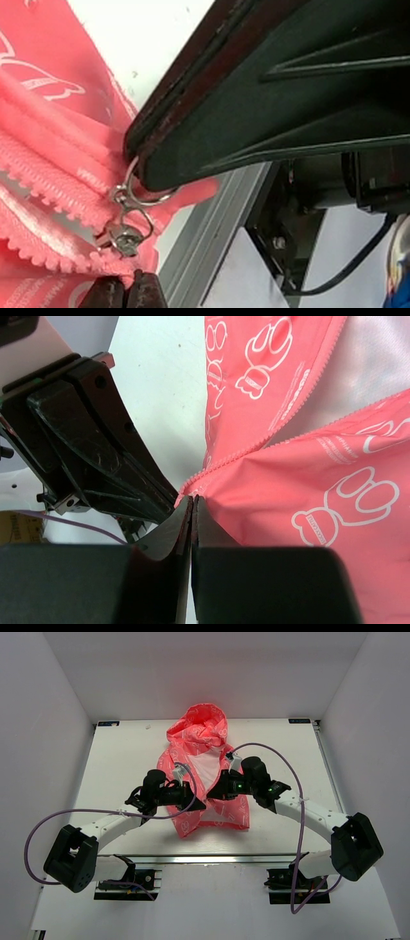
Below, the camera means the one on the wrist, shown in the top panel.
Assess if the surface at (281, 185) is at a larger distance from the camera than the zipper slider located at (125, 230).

Yes.

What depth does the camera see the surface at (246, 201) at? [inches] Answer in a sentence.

The surface at (246, 201) is at a depth of 18.2 inches.

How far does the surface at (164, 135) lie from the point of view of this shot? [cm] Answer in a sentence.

From the lens, the surface at (164, 135) is about 12.0 centimetres away.

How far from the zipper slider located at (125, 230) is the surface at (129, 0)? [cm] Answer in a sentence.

As the crow flies, the surface at (129, 0) to the zipper slider located at (125, 230) is 29.2 centimetres.

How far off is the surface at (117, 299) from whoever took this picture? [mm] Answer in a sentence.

The surface at (117, 299) sits 114 millimetres from the camera.

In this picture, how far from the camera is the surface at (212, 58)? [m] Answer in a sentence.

The z-distance from the camera to the surface at (212, 58) is 0.121 metres.

